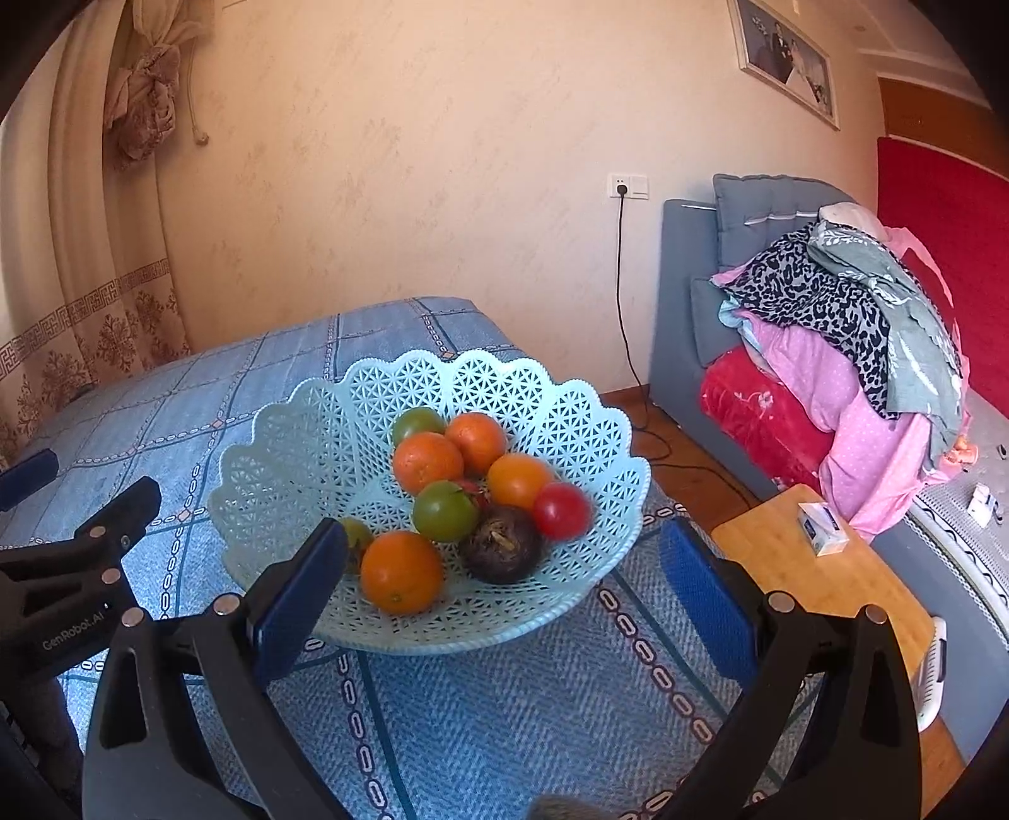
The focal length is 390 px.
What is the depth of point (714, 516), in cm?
108.4
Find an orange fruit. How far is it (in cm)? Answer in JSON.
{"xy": [401, 565], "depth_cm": 14.7}
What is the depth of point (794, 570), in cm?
55.4
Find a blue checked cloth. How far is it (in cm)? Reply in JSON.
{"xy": [600, 707], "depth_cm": 11.7}
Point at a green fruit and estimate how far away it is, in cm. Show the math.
Location: (446, 513)
Endpoints: (421, 491), (466, 536)
Apparent size = sqrt((466 - 421)^2 + (536 - 491)^2) = 64 px
Physical size ≈ 2.8 cm
Distance from the camera = focal length * physical size / apparent size = 390 * 2.8 / 64 = 17.1 cm
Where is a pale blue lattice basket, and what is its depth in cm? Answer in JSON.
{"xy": [316, 456], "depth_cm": 22.2}
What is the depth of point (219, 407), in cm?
33.6
